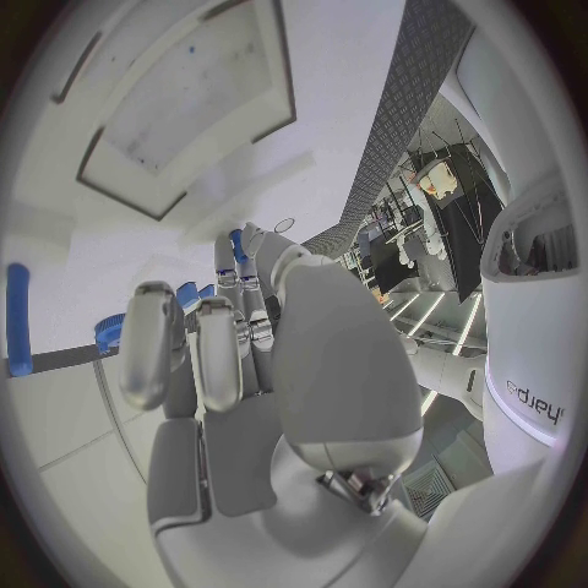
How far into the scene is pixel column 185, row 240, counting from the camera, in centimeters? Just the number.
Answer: 10.4
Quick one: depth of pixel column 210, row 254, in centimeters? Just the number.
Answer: 13.6
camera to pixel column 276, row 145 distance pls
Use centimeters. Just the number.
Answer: 7.4
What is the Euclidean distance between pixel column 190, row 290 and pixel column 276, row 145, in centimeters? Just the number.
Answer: 14.1
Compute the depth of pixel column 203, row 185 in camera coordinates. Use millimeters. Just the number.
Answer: 75
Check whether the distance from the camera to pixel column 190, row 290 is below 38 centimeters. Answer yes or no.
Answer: yes
